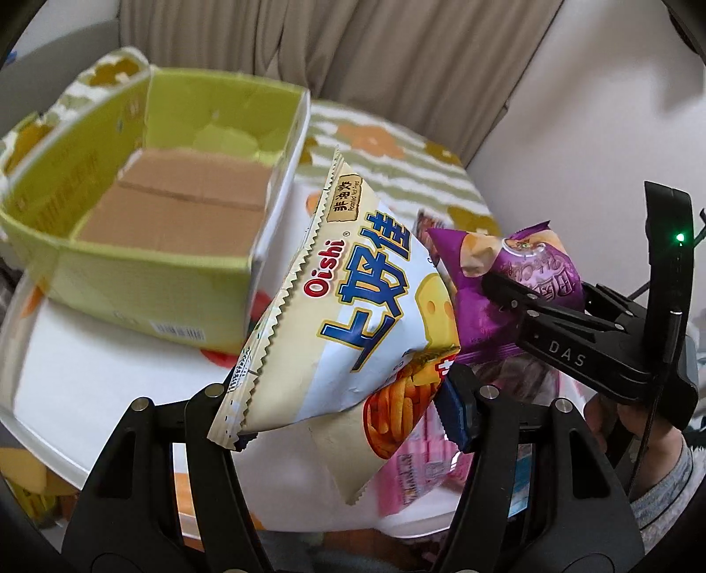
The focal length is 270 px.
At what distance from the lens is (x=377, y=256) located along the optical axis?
8.0 cm

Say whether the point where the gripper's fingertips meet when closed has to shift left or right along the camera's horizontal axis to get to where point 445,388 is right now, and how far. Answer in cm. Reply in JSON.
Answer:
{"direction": "right", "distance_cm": 3.1}

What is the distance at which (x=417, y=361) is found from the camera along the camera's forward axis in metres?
0.079

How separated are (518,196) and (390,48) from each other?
89.9 cm

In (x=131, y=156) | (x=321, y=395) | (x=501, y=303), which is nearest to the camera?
(x=321, y=395)

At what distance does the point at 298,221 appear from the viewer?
32.4 centimetres

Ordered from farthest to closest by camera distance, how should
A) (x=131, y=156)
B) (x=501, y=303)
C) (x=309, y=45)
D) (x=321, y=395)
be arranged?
1. (x=309, y=45)
2. (x=131, y=156)
3. (x=501, y=303)
4. (x=321, y=395)

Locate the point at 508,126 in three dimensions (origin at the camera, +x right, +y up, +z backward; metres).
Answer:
(0.787, 0.733, -1.068)

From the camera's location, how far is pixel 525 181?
0.963 m

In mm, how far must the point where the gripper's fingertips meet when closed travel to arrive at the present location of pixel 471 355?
78

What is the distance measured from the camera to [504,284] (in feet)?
0.477

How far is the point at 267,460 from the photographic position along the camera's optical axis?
0.520ft

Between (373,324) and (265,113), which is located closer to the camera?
(373,324)

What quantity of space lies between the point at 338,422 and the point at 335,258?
5.2 cm

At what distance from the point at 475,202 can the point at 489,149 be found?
51.3 centimetres

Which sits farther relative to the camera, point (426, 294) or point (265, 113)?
point (265, 113)

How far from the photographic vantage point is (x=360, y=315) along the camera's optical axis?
0.069m

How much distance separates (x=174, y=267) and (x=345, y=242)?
90 mm

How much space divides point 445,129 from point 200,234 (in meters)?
1.442

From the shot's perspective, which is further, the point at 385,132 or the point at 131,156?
the point at 385,132

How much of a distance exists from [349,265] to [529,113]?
140.9 centimetres

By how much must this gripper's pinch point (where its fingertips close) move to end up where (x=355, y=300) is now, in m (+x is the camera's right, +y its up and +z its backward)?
(0.001, 0.027, 0.060)

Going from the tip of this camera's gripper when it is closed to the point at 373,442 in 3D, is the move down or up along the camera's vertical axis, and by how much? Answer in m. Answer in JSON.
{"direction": "down", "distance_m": 0.022}

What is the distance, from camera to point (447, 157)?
1174 mm

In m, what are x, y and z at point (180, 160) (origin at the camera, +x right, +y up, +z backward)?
(-0.242, 0.156, -0.303)

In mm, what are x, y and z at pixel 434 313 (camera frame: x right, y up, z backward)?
(24, -13, -78)

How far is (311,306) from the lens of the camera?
0.070m
